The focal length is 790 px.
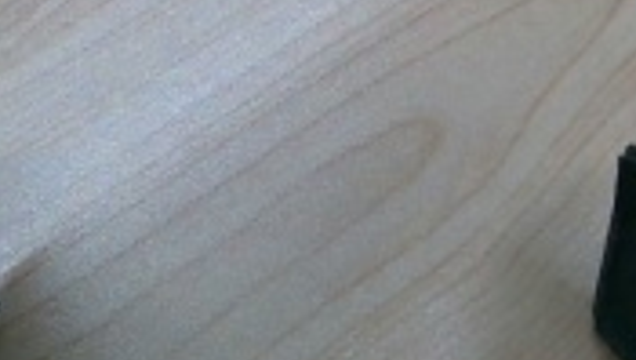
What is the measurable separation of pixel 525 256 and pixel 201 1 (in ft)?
0.196

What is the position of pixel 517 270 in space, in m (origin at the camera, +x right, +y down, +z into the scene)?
(0.026, 0.012, 0.105)

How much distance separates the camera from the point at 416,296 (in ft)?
0.335

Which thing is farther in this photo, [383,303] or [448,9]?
[448,9]

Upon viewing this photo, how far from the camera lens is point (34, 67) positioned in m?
0.112

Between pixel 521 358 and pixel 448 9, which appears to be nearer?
pixel 521 358

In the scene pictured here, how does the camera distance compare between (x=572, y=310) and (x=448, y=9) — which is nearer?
(x=572, y=310)

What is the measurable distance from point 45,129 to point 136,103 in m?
0.013

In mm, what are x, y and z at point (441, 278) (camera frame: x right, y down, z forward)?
(16, 13, 104)

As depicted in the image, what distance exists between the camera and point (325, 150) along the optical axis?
0.110m

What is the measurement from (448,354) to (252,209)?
3.1cm

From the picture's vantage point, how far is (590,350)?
0.101 m

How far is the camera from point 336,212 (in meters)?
0.106

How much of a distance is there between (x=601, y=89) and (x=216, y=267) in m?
0.062

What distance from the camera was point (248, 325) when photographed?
0.322ft

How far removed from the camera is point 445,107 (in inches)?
4.55

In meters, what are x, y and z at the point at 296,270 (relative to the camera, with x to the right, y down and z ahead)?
(-0.003, 0.012, 0.102)

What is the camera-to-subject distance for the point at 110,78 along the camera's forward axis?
0.112m

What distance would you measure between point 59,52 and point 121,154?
2.0 centimetres

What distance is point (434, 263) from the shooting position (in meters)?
0.104

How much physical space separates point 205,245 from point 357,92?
0.032 m
